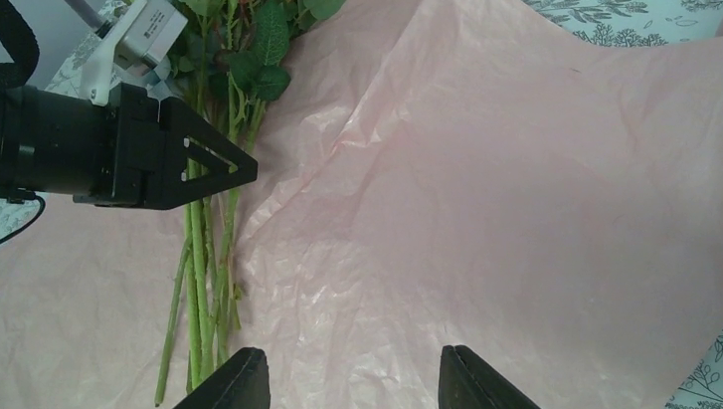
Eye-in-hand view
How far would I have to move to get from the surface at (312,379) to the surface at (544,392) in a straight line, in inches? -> 5.4 inches.
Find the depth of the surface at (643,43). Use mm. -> 294 millimeters.
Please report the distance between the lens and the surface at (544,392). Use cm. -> 22.7 centimeters.
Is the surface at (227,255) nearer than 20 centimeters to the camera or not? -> No.
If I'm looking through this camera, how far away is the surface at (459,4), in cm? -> 32.4 centimeters.
